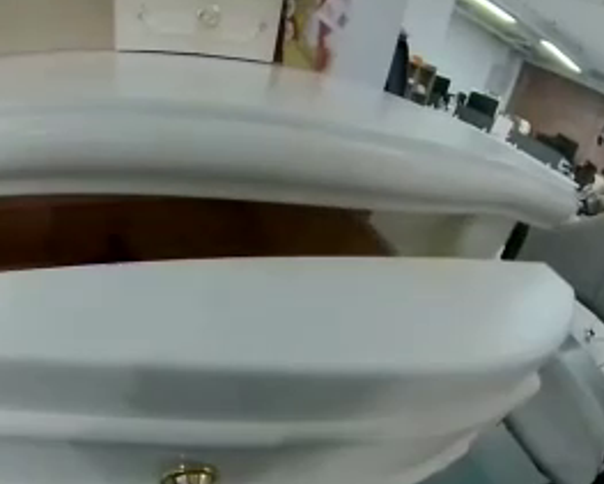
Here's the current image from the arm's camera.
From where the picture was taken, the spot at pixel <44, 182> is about 95 millimeters away.
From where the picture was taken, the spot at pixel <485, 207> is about 198 millimeters away.
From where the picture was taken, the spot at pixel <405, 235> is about 233 millimeters away.
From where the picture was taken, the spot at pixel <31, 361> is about 63 millimeters away.
